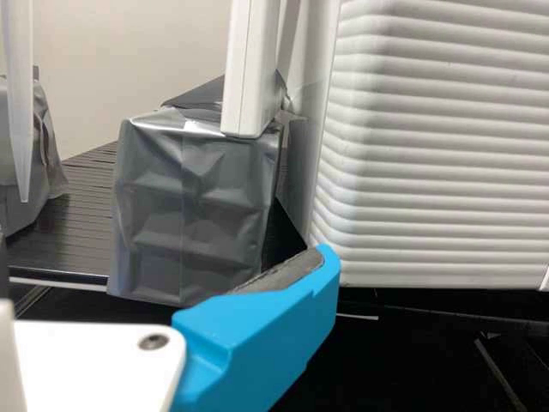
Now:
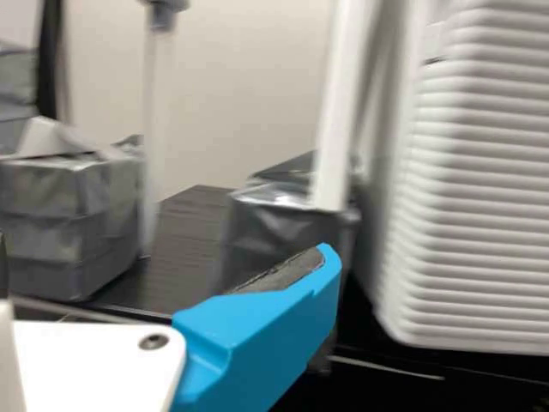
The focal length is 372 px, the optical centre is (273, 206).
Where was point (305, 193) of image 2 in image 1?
[219, 120]
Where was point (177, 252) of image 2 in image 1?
[95, 204]
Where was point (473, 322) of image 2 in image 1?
[405, 256]
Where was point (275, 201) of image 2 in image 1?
[181, 127]
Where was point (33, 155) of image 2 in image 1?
out of view
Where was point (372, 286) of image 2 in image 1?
[302, 225]
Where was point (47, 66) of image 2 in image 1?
out of view
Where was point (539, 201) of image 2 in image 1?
[477, 115]
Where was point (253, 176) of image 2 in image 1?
[161, 105]
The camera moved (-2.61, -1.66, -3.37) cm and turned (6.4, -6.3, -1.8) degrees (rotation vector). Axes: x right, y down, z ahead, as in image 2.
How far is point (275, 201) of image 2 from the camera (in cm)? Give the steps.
Match in image 1: (181, 127)
Lens distortion: small
Corrected for the turn = (181, 127) rotated by (-6.4, 6.3, 1.8) degrees = (226, 169)
Shift in x = 226 - 275 = -49 px
Pixels from centre = 226 - 273 = -47 px
Depth = (focal length * move right - pixels from centre * move ahead) / shift = (372 * (-2.61) - (-47) * (-3.37)) / (-49) = (-970.92 - 158.39) / (-49) = -1129.31 / (-49) = 23.0 cm
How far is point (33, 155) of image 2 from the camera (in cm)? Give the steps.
Match in image 1: out of view, so can't triangulate
Depth by eye: about 31.9 cm
